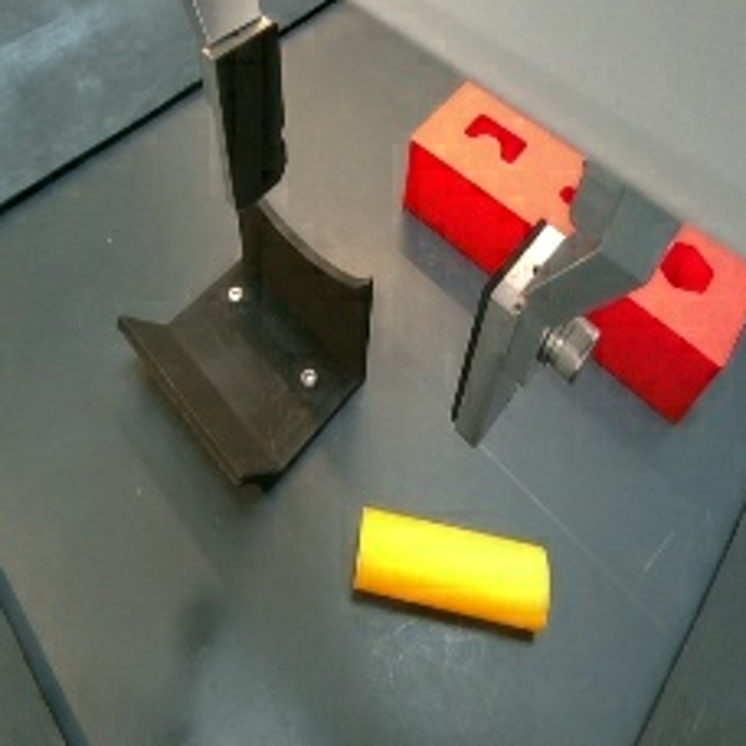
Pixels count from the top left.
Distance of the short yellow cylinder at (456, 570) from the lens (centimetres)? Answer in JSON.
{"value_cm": 26.6}

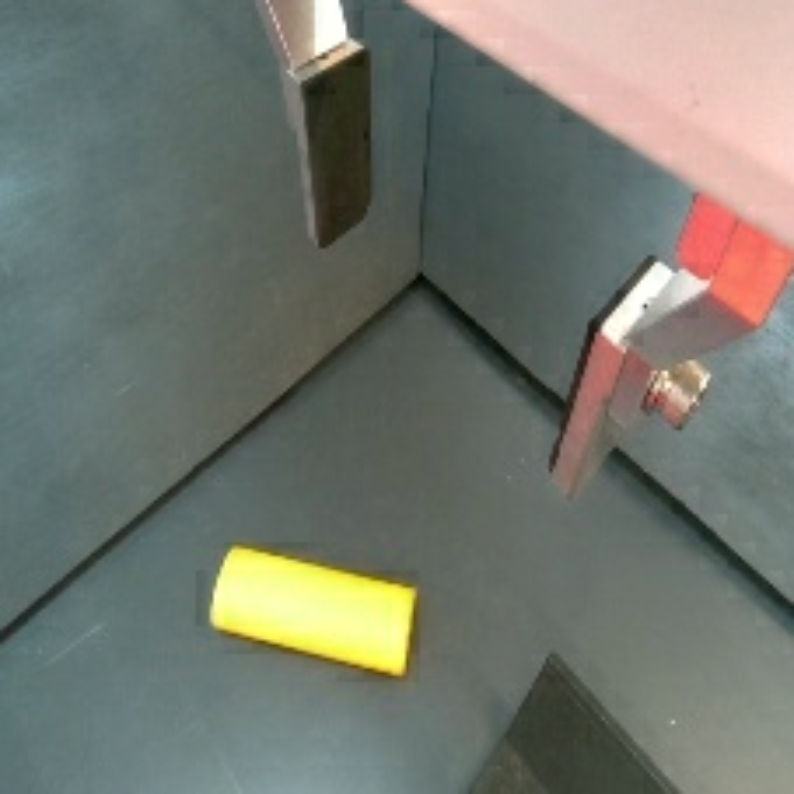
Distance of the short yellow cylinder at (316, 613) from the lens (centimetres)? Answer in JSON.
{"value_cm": 27.2}

